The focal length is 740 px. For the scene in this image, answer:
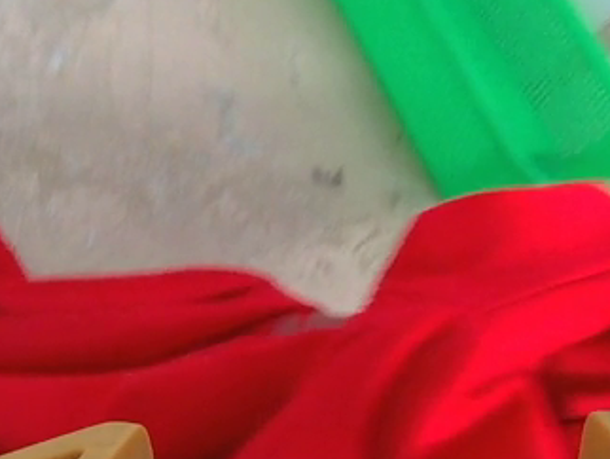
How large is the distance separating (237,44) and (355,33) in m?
0.128

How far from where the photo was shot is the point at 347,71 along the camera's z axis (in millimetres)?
611

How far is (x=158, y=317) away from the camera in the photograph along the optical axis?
0.349 meters

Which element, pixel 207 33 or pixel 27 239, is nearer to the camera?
pixel 27 239

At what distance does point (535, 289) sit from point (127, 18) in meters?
0.400

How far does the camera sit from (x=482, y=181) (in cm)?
54.7

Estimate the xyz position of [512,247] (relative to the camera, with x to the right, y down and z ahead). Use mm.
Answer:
(51, 4, 180)

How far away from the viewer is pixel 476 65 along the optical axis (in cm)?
73.2

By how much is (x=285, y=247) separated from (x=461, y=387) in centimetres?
32.6

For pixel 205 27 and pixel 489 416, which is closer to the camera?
pixel 489 416

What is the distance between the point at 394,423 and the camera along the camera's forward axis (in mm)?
155

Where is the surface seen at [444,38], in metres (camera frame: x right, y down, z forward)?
(0.102, -0.139, 0.528)

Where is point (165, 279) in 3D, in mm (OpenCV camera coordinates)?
(-71, 25, 388)

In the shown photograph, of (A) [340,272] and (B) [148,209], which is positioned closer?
(B) [148,209]

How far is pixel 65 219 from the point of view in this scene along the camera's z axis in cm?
39.7

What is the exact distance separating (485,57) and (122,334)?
53.9 centimetres

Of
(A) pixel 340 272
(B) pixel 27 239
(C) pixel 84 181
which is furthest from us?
(A) pixel 340 272

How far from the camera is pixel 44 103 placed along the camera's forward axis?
42.4 centimetres

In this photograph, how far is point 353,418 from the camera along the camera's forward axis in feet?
0.519

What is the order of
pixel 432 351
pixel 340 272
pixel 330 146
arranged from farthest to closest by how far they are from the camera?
pixel 330 146 → pixel 340 272 → pixel 432 351

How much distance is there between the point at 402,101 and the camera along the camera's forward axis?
23.61 inches

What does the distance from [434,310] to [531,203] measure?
0.045 metres

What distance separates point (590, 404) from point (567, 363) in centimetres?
1.1
